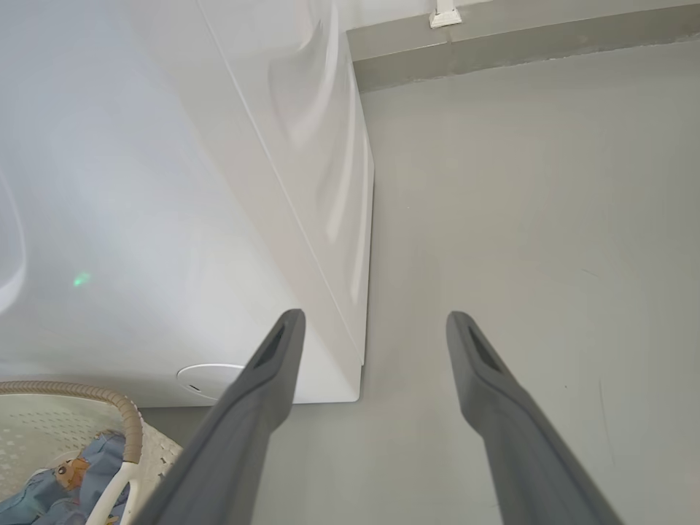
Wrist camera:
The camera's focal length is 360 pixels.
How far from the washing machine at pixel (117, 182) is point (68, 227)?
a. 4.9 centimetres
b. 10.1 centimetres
a. 4.9 centimetres
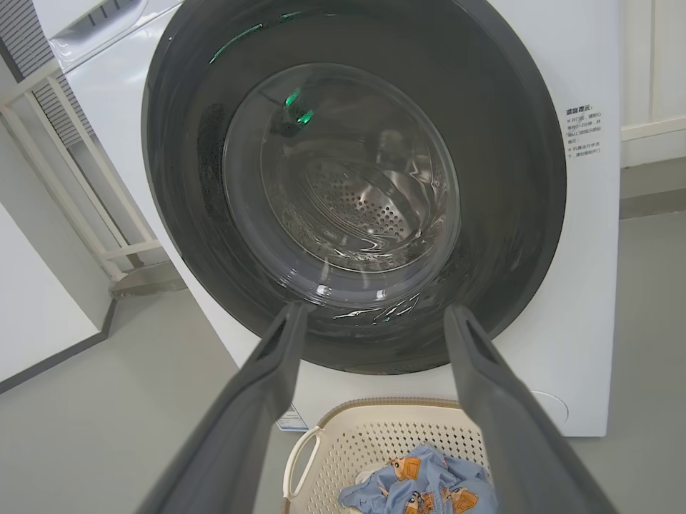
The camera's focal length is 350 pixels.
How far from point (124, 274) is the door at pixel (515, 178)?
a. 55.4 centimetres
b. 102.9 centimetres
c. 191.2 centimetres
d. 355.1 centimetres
c. 191.2 centimetres
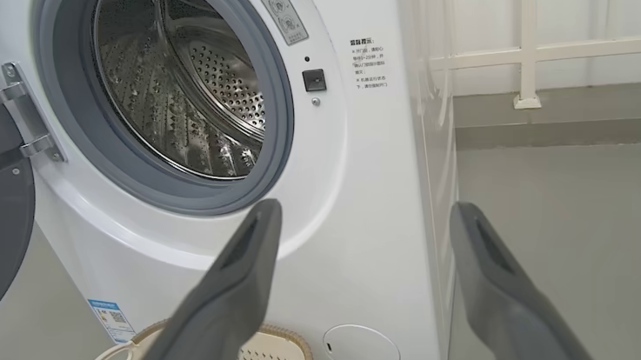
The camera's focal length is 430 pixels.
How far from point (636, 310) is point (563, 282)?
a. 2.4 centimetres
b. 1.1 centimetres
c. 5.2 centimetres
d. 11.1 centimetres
d. 11.1 centimetres
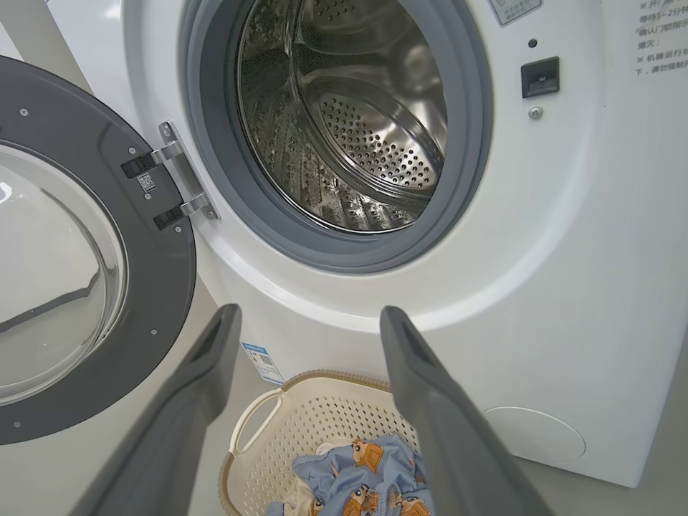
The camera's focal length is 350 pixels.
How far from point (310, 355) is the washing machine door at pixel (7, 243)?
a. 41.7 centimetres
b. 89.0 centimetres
a. 41.7 centimetres
